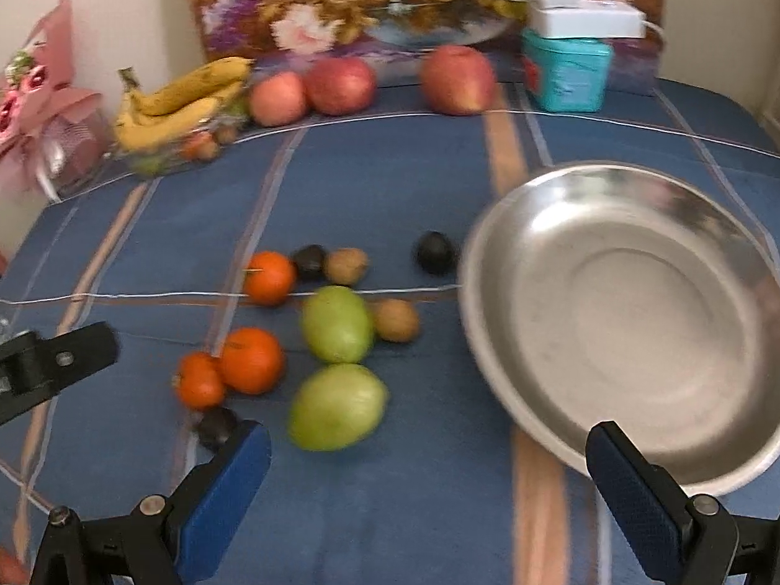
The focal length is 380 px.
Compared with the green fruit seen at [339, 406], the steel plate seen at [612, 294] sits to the right in the photo.
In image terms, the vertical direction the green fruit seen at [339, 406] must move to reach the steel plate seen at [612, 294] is up.
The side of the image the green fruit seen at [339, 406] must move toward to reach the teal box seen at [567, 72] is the right.
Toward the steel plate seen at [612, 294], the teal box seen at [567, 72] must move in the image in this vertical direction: down.
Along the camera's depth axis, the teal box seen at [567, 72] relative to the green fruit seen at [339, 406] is farther.
